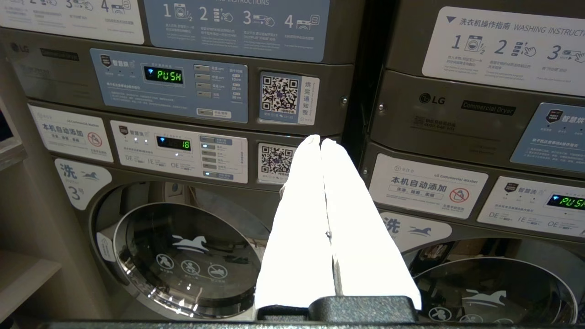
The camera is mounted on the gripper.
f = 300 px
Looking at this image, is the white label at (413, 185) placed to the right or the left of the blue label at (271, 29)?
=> right
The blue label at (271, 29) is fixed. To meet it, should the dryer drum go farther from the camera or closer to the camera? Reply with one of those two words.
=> closer
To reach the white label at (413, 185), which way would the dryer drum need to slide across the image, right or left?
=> right
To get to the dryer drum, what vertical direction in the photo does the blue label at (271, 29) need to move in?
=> down
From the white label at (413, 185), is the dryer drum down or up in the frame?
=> down
